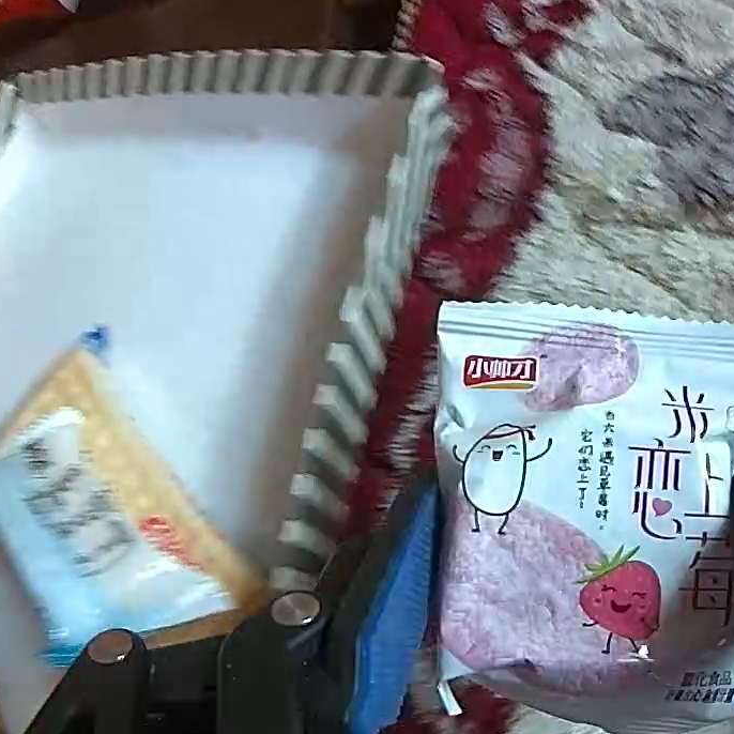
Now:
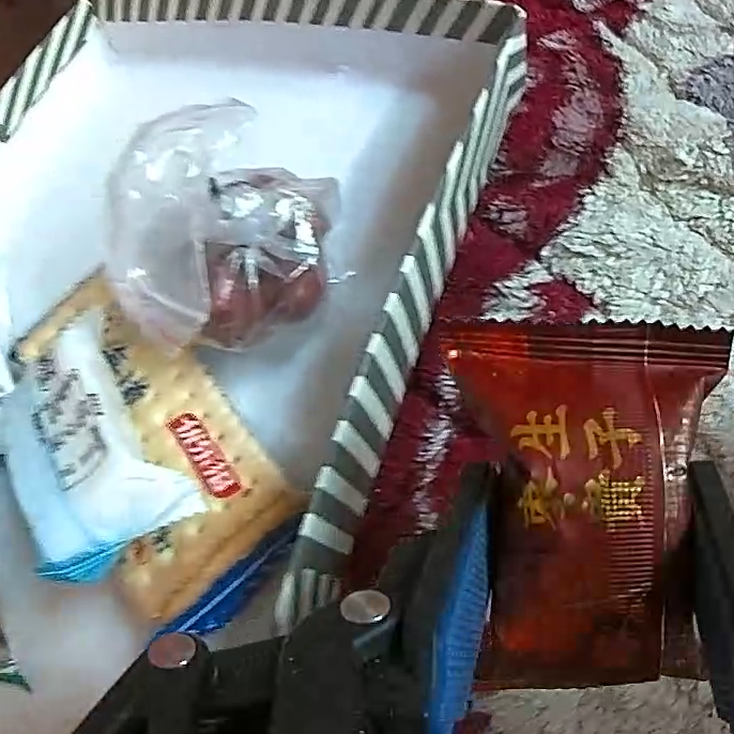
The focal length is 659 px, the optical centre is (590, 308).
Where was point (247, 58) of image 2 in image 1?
[172, 130]
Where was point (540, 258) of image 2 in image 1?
hidden
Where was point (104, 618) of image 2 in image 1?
hidden
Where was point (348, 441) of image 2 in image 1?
[300, 537]
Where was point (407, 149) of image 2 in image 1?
[335, 215]
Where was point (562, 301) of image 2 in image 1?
hidden
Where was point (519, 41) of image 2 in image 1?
[434, 94]
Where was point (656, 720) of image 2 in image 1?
out of view
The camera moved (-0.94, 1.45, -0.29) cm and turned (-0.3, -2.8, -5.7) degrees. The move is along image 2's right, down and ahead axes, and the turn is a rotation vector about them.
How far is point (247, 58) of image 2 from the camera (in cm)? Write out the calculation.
In image 1: (172, 130)
Lens distortion: too large to triangulate
Estimated depth ≈ 23.2 cm
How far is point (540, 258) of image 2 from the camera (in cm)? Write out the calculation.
In image 1: hidden, so can't triangulate
Estimated depth ≈ 22.1 cm
